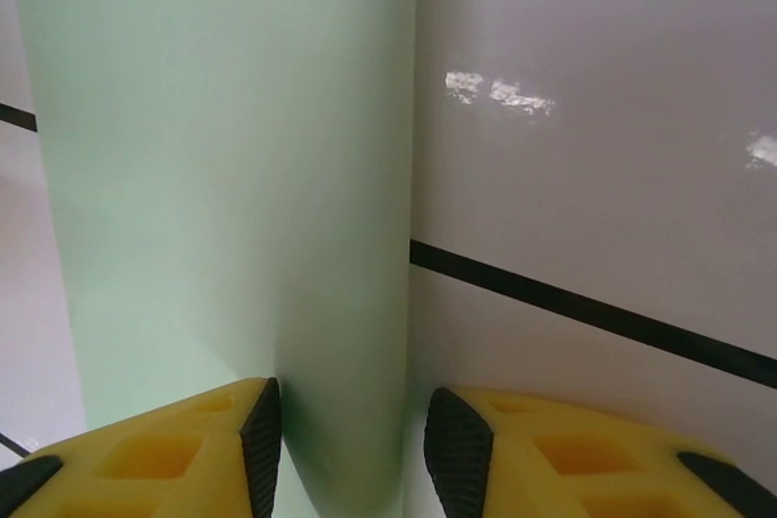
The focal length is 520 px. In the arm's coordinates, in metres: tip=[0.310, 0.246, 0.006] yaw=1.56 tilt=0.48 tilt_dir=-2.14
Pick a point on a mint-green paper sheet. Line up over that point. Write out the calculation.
Mint-green paper sheet: pixel (219, 33)
Going straight down, the gripper lands at: (366, 402)
Gap right in the picture ≈ -0.022 m
Gap up in the picture ≈ 0.064 m
Picture right, in the arm's axes = (cos(yaw), sin(yaw)) = (cos(1.56), sin(1.56)) = (0.011, 1.000)
Picture up, in the arm's axes = (-sin(yaw), cos(yaw)) = (-1.000, 0.011)
Move = gap right · picture right + gap up · picture up = -0.022 · (0.011, 1.000) + 0.064 · (-1.000, 0.011) = (-0.064, -0.021) m
Goal = tip + move = (0.310, 0.246) + (-0.064, -0.021) = (0.246, 0.225) m
Length of the move = √((-0.064)² + (-0.021)²) = 0.067 m
Lined up before moving (within 0.02 m)? 0.067 ≥ 0.02, so no
